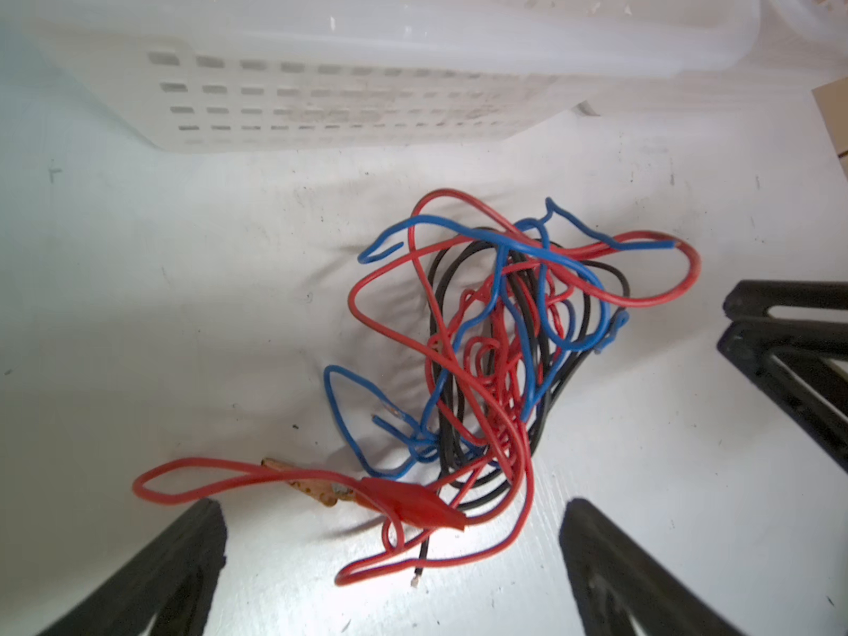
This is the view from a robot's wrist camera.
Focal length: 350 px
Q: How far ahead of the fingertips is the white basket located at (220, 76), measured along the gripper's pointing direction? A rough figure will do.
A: ~2 in
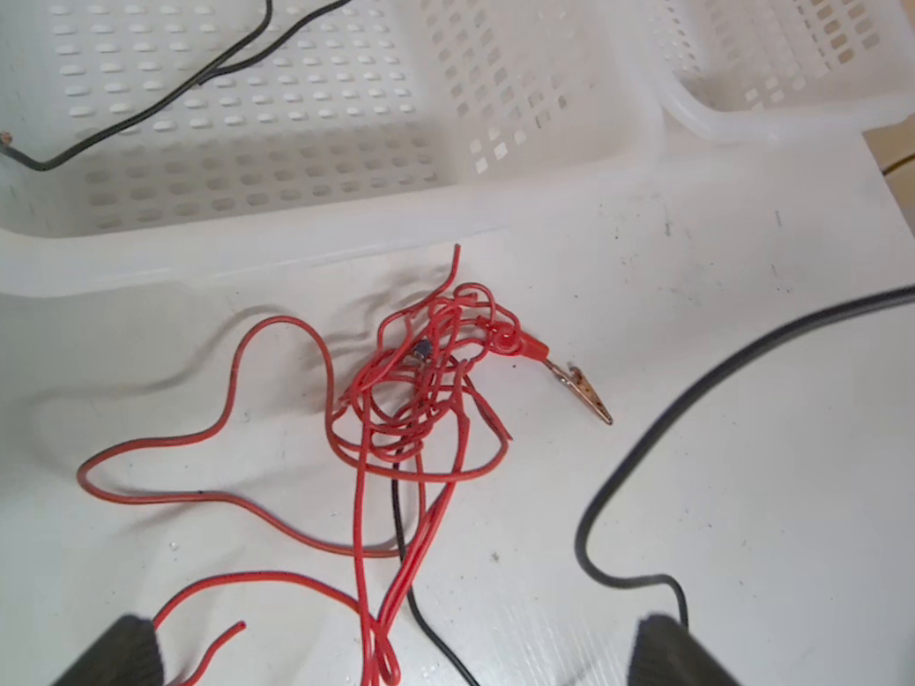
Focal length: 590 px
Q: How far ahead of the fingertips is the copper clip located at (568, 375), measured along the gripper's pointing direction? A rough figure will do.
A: ~8 in
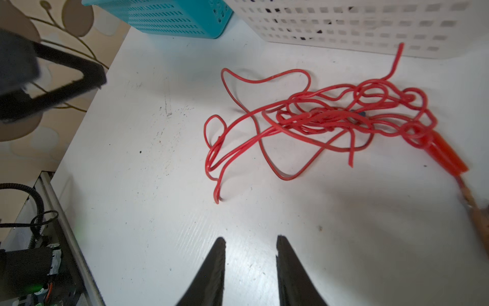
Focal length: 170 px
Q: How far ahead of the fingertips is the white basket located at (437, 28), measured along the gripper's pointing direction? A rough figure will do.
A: ~3 in
